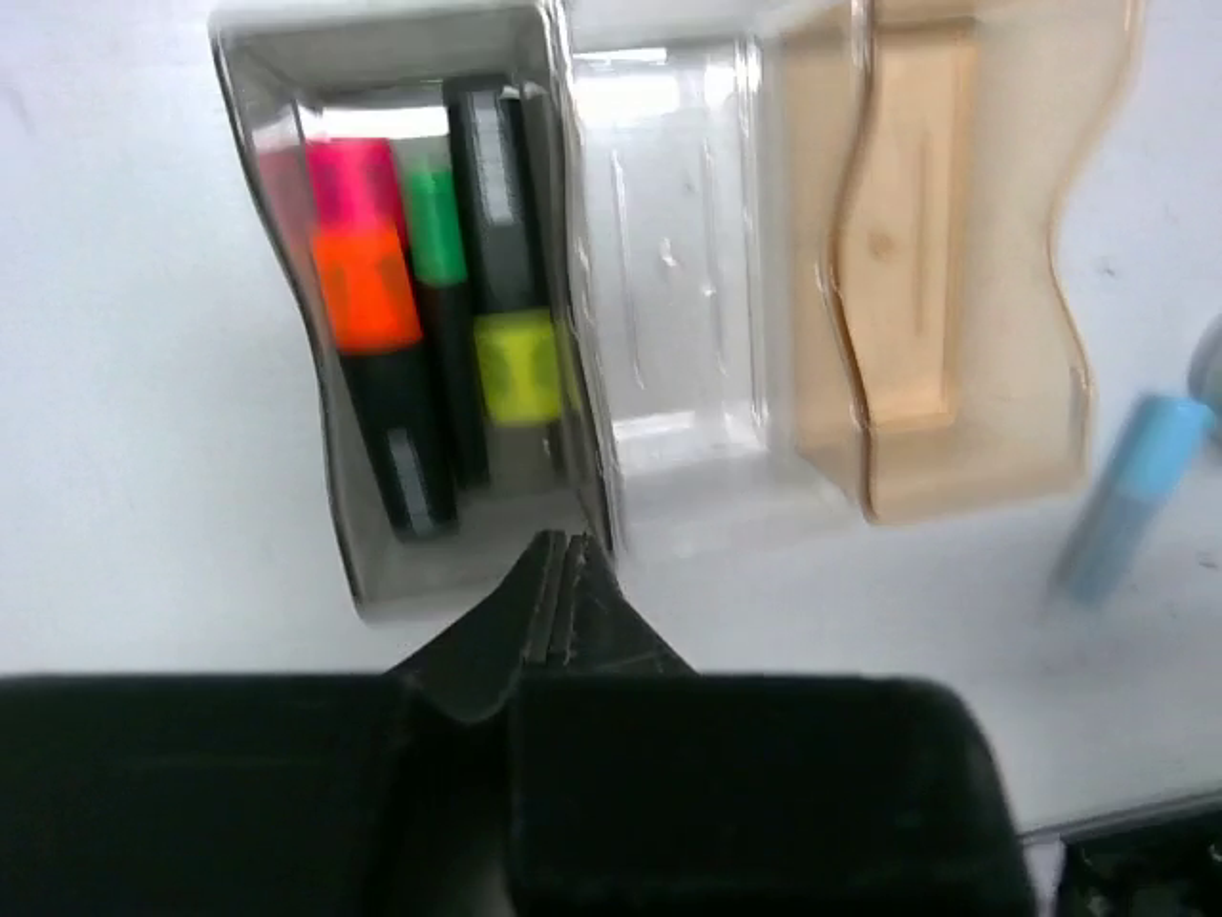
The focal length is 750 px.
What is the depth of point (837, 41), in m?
0.252
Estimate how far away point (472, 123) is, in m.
0.230
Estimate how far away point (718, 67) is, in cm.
24.9
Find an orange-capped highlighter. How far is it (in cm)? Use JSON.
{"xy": [363, 272], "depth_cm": 22.0}
